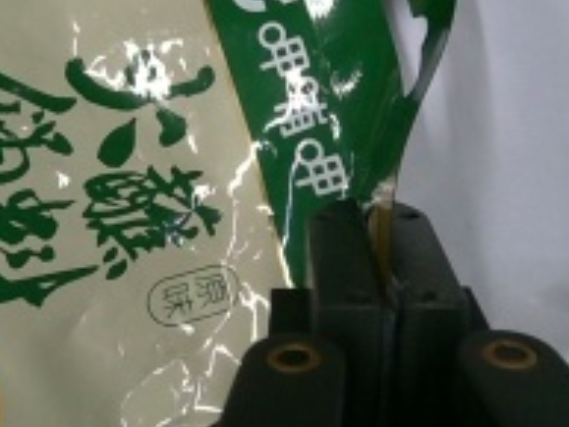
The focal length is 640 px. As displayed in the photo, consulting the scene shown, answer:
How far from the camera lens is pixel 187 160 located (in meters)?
0.118

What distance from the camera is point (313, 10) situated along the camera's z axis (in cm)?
11.4

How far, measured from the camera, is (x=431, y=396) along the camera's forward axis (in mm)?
76

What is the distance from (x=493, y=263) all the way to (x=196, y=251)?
5.3 centimetres

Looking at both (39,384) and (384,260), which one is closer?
(384,260)

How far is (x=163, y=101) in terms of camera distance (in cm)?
12.0

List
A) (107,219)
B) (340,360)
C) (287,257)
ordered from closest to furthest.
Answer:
(340,360) < (287,257) < (107,219)

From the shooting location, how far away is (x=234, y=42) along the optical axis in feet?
0.393

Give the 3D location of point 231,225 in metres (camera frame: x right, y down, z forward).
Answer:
(-0.009, 0.002, 0.111)

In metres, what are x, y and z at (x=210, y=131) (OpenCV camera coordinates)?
(-0.013, -0.015, 0.118)

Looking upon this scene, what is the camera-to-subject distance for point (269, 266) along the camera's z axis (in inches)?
3.84

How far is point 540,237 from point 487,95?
0.089ft

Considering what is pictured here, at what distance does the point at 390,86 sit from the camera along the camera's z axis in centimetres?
11.7

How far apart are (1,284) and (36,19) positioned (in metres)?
0.050

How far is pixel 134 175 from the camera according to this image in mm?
117

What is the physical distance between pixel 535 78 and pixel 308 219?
0.053 m

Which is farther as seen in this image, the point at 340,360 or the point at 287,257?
the point at 287,257

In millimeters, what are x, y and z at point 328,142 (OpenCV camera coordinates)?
(7, -11, 102)

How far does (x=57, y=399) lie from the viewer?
4.33 inches

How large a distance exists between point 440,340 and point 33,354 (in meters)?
0.073

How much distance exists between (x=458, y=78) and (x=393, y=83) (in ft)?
0.039

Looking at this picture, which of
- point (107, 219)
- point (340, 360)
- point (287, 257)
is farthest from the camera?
point (107, 219)

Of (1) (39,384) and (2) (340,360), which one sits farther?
(1) (39,384)
